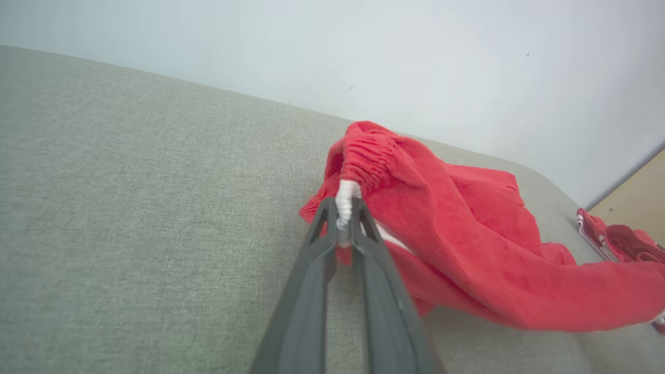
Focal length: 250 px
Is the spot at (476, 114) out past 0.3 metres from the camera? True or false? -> True
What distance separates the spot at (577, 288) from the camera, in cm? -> 15.0 centimetres
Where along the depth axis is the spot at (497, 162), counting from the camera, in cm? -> 51.0 centimetres
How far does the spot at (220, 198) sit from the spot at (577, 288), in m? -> 0.247 metres
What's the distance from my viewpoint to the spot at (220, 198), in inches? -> 7.3 inches
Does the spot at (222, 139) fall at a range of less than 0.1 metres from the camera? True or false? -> False
